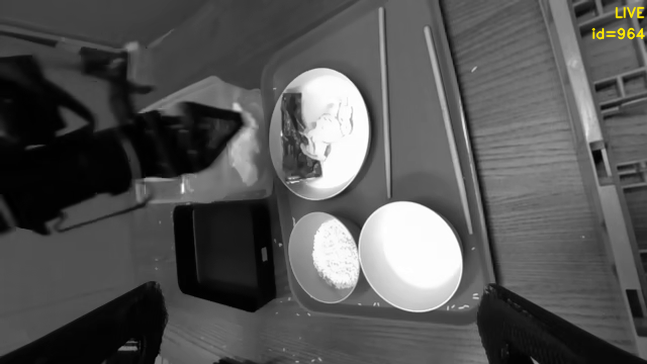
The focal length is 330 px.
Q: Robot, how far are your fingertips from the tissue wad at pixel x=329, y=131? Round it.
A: 39 centimeters
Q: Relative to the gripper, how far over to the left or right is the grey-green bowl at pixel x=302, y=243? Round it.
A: 3 centimeters left
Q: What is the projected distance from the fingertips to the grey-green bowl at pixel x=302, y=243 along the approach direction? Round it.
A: 33 centimeters
